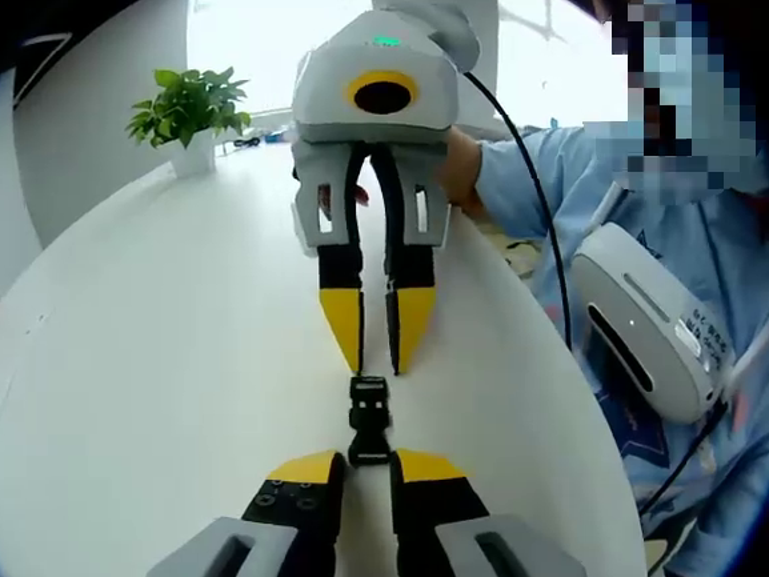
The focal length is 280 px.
The black buckle @ (369, 392) width in mm? A rough figure will do. Number only.
21
Camera-to-black buckle @ (369, 392) range in mm? A rough figure will do. Number only.
153
What is the direct line distance between the black buckle @ (369, 392) and the potted plant @ (192, 107) in mm? A rough figure will do. Number only.
779
How far back from the lens is the blue sleeve @ (563, 152) in mm? A rough figure will do. Number only.
203
